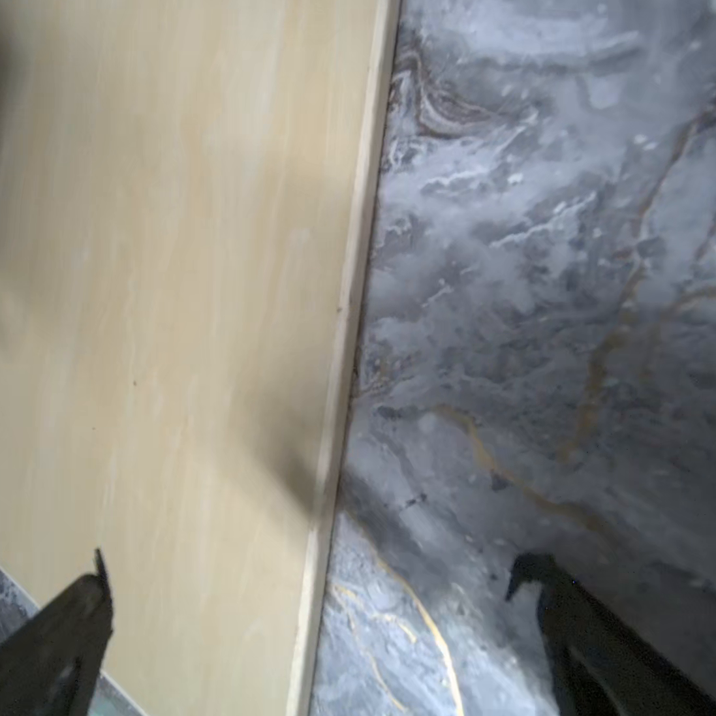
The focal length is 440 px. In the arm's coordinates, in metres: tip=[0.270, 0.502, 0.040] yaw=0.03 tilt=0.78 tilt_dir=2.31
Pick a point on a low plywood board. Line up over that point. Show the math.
Low plywood board: pixel (154, 294)
Where the gripper would land: (381, 563)
Error right in the image ~ -0.097 m
Error up in the image ~ 0.078 m
Image right, in the arm's axes = (cos(yaw), sin(yaw)) = (cos(0.03), sin(0.03)) = (1.000, 0.030)
Image up, in the arm's axes = (-sin(yaw), cos(yaw)) = (-0.030, 1.000)
Move = error right * image right + error up * image up = -0.097 * (1.000, 0.030) + 0.078 * (-0.030, 1.000) = (-0.099, 0.075) m
New position = tip + move = (0.270, 0.502) + (-0.099, 0.075) = (0.171, 0.577) m
Length of the move = sqrt((-0.099)**2 + 0.075**2) = 0.124 m
Lined up to begin with (within 0.02 m)? 0.124 >= 0.02, so no
